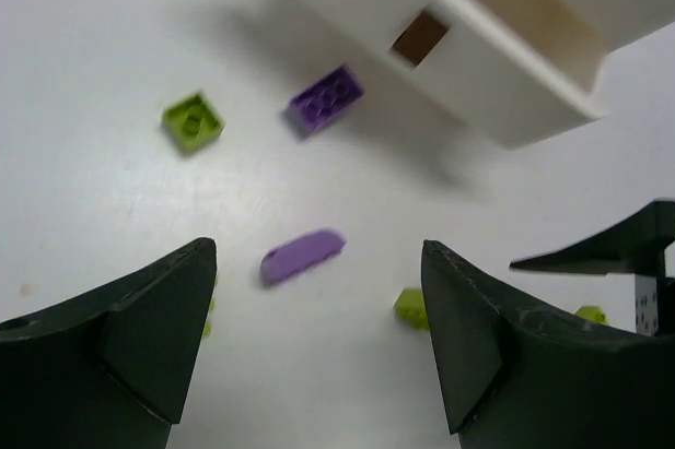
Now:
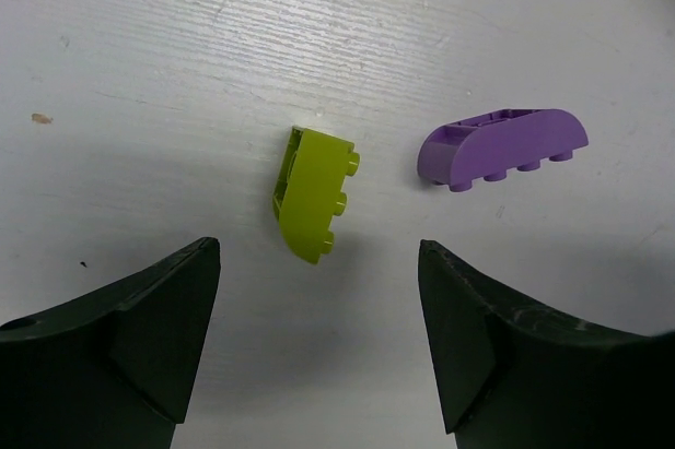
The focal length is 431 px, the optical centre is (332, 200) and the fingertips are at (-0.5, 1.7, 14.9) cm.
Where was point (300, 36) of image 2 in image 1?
[177, 217]
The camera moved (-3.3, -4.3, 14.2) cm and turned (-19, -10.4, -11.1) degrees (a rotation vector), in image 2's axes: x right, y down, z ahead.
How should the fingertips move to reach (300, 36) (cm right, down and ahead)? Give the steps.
Match in image 1: (177, 217)
Lens distortion: small
With the camera's turn undone = (177, 217) rotated by (19, 10.4, 11.1) degrees = (269, 50)
Shift in x = 269 - 300 = -31 px
Pixels from centre = 269 - 332 = -63 px
Depth = (focal length * move right - pixels from centre * move ahead) / shift = (431 * (-3.3) - (-63) * 14.2) / (-31) = (-1422.3 - (-894.6)) / (-31) = -527.7 / (-31) = 17.0 cm
Right of the camera = (x - centre x) * depth / focal length = (300 - 332) * 17.0 / 431 = -1.3 cm
Down from the camera = (y - centre y) * depth / focal length = (36 - 200) * 17.0 / 431 = -6.5 cm
Offset = (right, down, depth) - fingertips = (-1.3, -6.5, 17.0) - (-0.5, 1.7, 14.9) = (-0.8, -8.2, 2.1) cm
If I closed now, would that point be between the fingertips? no
